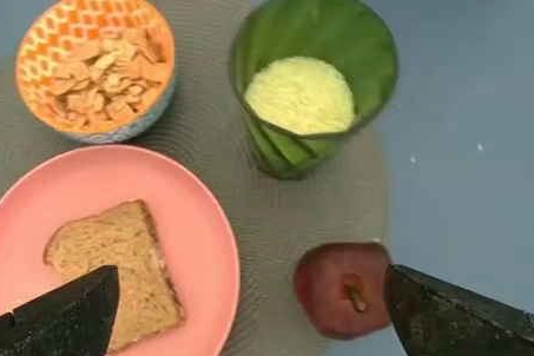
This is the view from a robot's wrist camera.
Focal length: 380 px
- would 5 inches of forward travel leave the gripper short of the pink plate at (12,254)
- Yes.
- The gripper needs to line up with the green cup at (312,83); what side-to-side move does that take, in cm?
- Right 5.5 centimetres.
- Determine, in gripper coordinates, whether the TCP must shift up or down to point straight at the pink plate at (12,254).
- Down.
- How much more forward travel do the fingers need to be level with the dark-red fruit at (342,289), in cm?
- 9.2 centimetres.
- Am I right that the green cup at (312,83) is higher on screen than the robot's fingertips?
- Yes.
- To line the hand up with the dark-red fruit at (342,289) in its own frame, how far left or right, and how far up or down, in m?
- Right 0.063 metres, down 0.060 metres.
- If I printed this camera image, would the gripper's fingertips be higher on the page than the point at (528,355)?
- Yes.
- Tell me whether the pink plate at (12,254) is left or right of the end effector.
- Left.
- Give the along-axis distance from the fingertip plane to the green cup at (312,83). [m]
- 0.168 metres.
